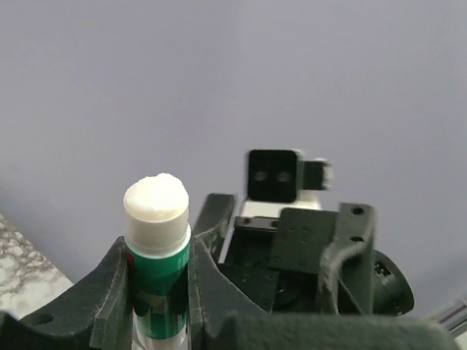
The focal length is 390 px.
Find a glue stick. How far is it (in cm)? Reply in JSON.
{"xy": [155, 202], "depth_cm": 10.2}
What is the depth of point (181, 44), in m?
0.661
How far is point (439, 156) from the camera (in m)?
0.623
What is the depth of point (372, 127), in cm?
63.2
